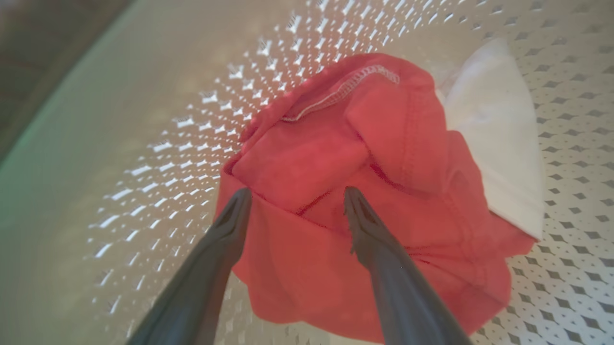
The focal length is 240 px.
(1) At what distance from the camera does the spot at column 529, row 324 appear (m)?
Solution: 0.144 m
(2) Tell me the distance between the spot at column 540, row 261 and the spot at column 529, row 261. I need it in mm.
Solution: 7 mm
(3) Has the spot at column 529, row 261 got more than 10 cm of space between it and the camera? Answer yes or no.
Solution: Yes
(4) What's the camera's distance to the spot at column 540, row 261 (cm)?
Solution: 16.1 cm
